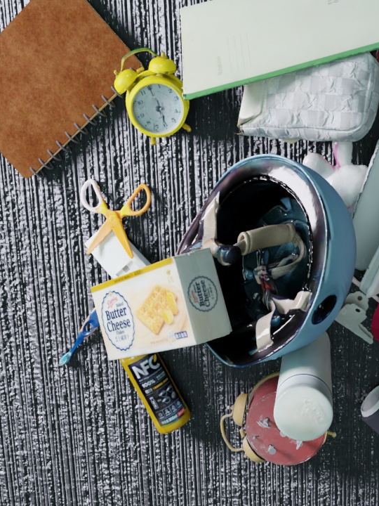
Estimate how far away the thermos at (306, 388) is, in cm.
80.9
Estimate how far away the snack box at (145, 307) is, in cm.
80.0
